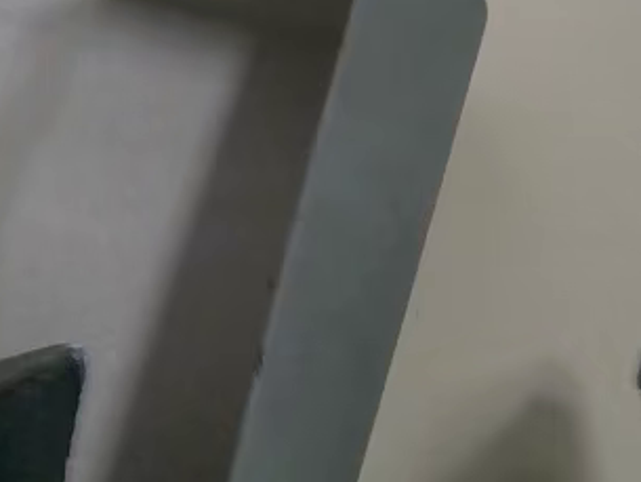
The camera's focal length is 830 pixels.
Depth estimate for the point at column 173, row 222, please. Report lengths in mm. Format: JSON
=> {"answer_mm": 120}
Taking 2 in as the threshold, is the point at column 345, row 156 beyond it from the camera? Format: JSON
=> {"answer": true}
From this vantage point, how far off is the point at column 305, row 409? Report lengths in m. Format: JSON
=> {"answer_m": 0.080}
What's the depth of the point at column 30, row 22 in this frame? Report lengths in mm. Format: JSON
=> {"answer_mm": 132}
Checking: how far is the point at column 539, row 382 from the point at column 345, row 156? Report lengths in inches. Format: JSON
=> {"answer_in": 1.7}
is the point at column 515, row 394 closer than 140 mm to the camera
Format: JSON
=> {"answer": true}
